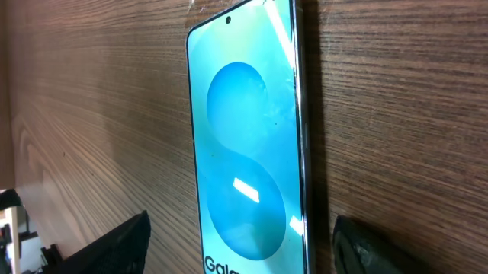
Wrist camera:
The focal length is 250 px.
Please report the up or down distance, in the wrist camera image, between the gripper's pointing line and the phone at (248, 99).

up by 0.040 m

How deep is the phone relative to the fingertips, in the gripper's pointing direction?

approx. 0.035 m

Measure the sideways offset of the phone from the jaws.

right by 0.003 m

